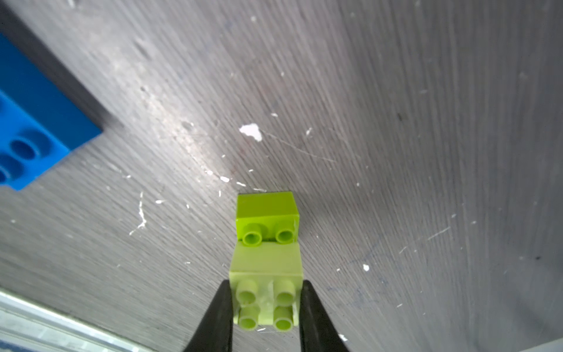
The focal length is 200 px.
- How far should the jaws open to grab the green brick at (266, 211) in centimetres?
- 3.0 centimeters.
